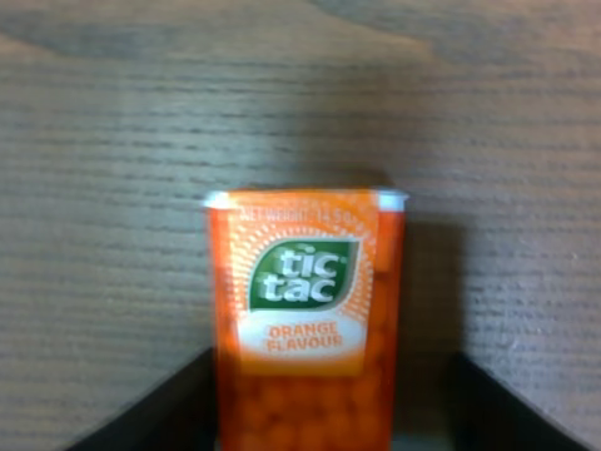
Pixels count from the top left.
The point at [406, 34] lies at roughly 8.8 cm from the camera.
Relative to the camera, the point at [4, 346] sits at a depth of 10.3 cm.
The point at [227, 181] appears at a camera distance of 9.5 cm.
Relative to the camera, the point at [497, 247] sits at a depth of 9.3 cm.
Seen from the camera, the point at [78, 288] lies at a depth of 10.0 cm.
